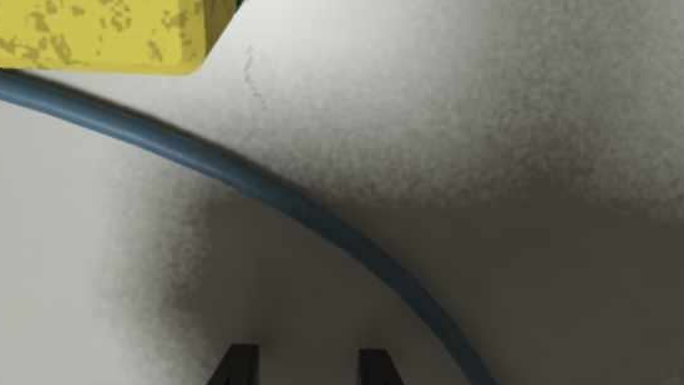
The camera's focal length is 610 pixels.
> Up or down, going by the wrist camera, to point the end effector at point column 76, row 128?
up
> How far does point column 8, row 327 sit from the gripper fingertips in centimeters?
5.9
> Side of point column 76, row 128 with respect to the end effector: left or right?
left
